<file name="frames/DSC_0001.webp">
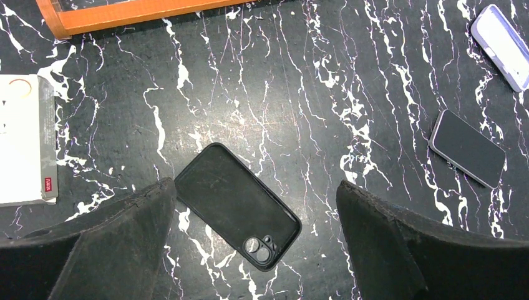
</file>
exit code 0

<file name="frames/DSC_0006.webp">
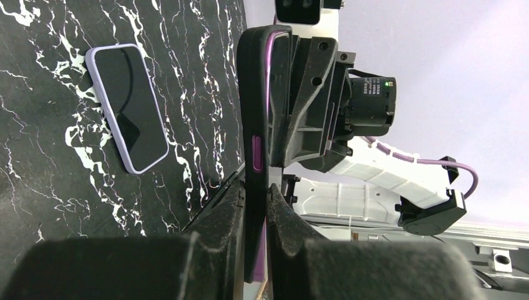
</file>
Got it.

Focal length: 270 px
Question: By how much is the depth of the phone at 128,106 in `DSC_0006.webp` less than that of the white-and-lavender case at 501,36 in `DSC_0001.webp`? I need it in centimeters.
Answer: 14.7 centimeters

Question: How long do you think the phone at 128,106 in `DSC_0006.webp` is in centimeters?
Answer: 15.3 centimeters

